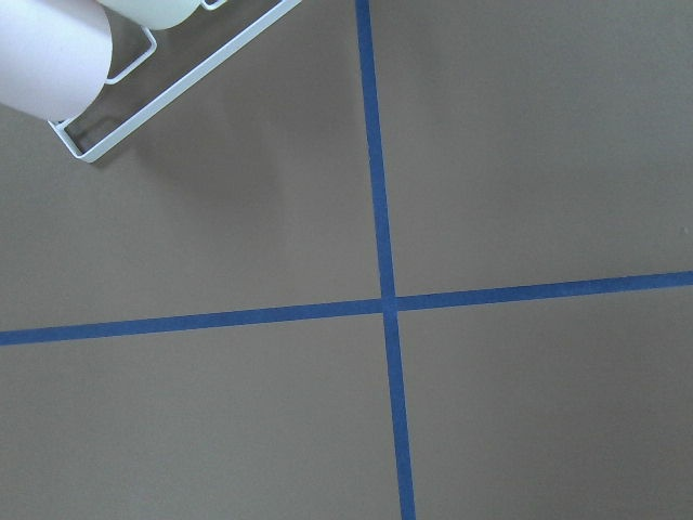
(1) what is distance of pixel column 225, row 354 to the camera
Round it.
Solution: 14 inches.
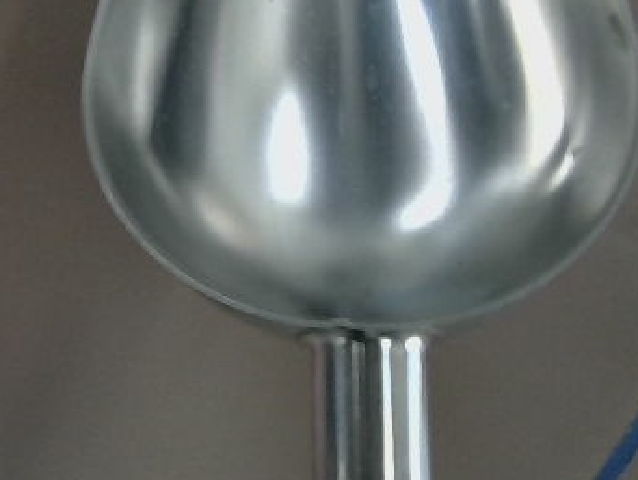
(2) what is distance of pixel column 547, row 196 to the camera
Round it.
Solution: 5 inches.
